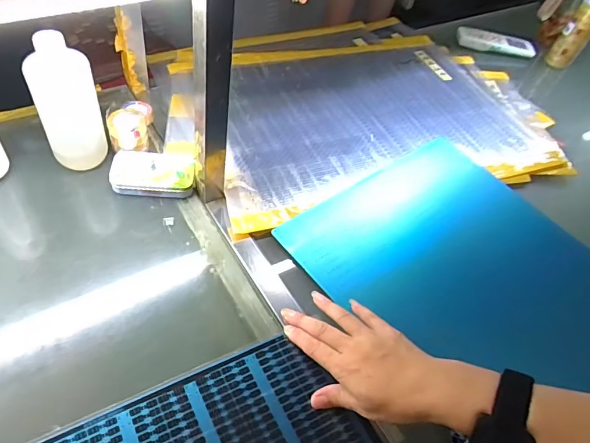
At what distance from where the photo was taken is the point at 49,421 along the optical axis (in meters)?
0.354

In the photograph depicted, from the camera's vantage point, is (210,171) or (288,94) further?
(288,94)

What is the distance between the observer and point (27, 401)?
352mm

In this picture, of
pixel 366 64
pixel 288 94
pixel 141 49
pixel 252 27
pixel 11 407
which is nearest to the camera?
pixel 11 407

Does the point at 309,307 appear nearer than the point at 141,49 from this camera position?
Yes

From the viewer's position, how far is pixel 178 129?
0.623 metres

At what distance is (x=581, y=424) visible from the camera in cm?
27.8

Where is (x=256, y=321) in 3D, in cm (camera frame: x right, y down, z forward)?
(-4.5, 11.3, 45.6)

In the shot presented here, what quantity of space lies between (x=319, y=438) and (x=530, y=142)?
579mm

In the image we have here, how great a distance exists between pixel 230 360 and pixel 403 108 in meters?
0.521

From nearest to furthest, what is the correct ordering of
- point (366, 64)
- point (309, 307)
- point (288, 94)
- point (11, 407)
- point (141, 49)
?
point (11, 407) → point (309, 307) → point (141, 49) → point (288, 94) → point (366, 64)

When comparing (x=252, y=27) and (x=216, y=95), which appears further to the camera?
(x=252, y=27)

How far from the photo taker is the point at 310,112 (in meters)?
0.697

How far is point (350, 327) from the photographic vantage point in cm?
43.3

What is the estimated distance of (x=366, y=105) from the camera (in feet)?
2.408

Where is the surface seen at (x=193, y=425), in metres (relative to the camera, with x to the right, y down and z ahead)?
(-0.097, 0.194, 0.369)

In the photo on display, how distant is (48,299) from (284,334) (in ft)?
0.868

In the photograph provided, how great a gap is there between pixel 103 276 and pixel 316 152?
1.150 feet

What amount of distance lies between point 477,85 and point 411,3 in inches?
53.78

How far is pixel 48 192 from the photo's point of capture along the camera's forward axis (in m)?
0.517

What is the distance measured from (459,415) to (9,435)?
1.277 ft

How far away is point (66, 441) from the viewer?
336 mm

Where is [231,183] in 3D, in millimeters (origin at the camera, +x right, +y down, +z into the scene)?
(-90, -51, 567)
